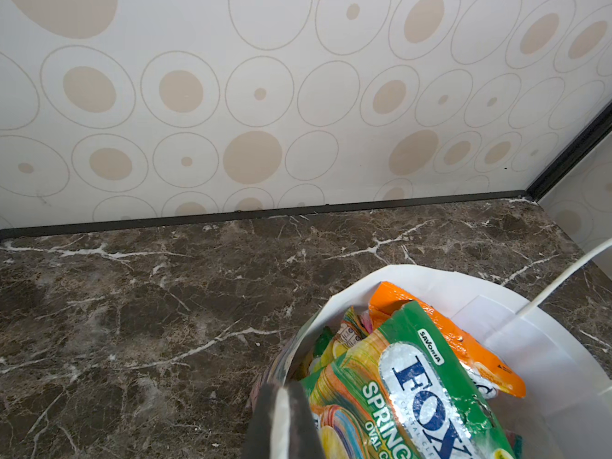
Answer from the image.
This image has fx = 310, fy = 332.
I need to know: is the point at (579, 132) over 37 centimeters from the camera? Return a boolean.

True

What is the depth value of the point at (482, 376)? A rough figure will do. Tell me briefly.

Depth: 25 centimeters.

From this vantage point, how far off is the point at (117, 38)? A rough figure will do. Tell me briefly.

About 34 centimeters from the camera.

How much larger is the depth of the point at (458, 253) than that of the point at (47, 410)? A rough figure will do. Tell me briefly.

Something like 31 centimeters.

Give me the range from the camera to the point at (195, 47). A rough figure will do. Tell me briefly.

Close to 37 centimeters.

What's the as-the-crow-flies distance from the point at (579, 132) to the point at (482, 376)? A rough figure will do. Tell me briefly.

I'd say 77 centimeters.

